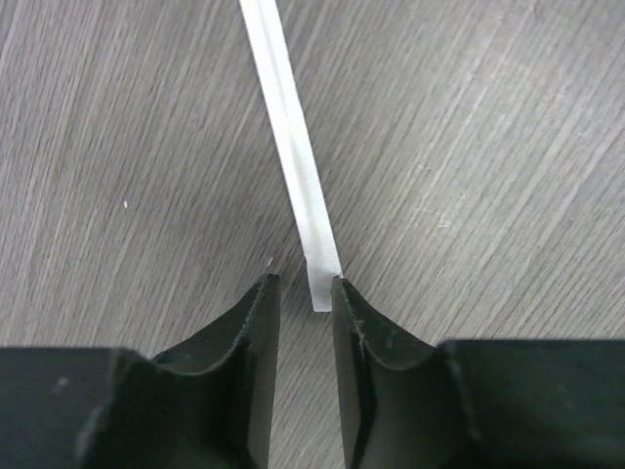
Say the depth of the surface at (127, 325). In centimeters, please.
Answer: around 17.0 cm
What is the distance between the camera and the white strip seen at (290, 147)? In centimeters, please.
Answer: around 14.2 cm
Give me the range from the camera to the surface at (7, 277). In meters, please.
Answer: around 0.173 m
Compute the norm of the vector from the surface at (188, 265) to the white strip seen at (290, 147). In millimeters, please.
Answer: around 65 mm
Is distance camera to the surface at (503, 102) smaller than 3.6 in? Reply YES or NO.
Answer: NO
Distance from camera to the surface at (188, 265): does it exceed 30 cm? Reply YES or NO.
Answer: NO
